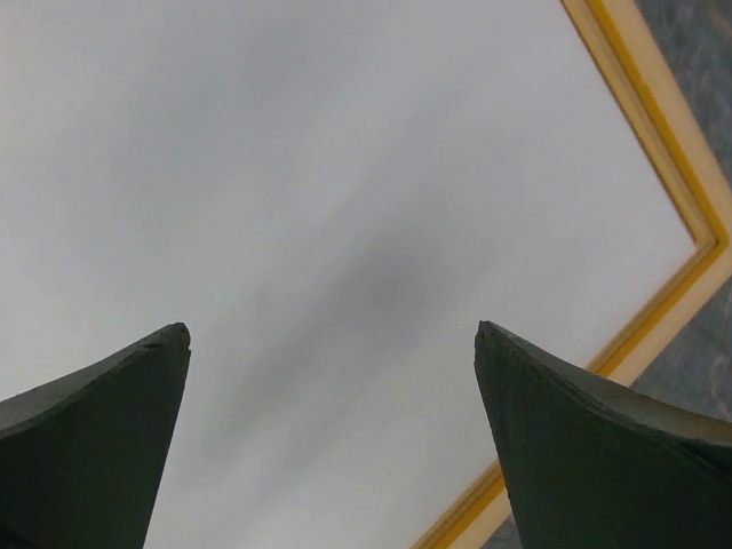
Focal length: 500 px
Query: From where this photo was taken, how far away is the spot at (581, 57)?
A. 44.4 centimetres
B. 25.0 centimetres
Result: B
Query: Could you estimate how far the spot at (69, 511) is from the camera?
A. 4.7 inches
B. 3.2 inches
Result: B
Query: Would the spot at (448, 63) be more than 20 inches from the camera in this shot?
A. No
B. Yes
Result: A
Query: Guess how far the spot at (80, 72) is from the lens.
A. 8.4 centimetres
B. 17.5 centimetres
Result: B
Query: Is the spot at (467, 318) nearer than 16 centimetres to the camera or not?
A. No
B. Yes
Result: A
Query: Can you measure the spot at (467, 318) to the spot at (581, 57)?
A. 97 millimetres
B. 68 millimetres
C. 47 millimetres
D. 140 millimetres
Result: D
